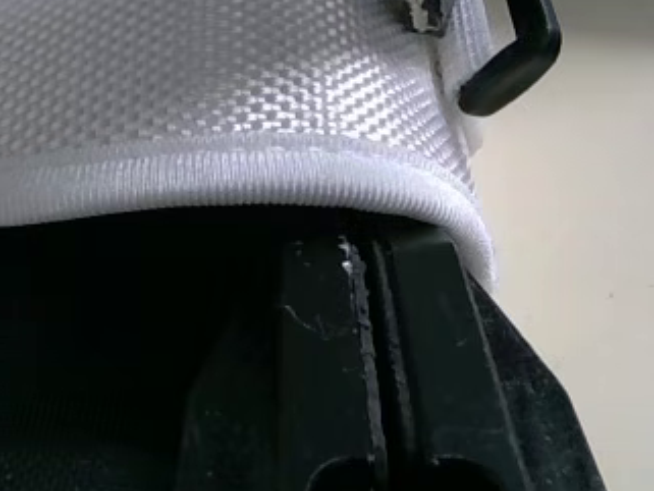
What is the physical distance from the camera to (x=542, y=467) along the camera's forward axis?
0.06m

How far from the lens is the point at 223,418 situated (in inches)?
2.50

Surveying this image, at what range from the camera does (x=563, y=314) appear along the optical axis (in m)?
0.13

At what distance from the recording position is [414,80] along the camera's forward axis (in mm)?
92

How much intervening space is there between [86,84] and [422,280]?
40mm

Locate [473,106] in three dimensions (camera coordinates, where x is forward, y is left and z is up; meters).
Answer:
(0.103, -0.019, 0.018)

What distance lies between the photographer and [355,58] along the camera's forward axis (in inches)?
3.40

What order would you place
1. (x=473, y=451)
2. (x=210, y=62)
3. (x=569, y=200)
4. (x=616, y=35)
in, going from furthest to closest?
(x=616, y=35), (x=569, y=200), (x=210, y=62), (x=473, y=451)

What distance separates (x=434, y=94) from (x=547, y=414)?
4.3 cm

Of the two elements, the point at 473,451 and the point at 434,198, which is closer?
the point at 473,451

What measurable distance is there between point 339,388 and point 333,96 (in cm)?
3.2

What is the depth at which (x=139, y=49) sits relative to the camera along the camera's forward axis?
0.271 feet

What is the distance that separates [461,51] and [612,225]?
0.06 metres

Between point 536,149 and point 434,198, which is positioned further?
point 536,149

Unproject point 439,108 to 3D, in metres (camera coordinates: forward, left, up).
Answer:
(0.095, -0.013, 0.016)

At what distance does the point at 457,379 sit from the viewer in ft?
0.21

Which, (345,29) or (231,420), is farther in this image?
(345,29)

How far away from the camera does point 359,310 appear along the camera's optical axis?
70 mm

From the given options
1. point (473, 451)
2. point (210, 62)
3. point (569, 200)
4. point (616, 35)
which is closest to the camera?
point (473, 451)

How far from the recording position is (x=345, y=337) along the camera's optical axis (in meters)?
0.07

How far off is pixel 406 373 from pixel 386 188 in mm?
20

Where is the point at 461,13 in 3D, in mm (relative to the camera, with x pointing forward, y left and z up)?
(105, -18, 31)
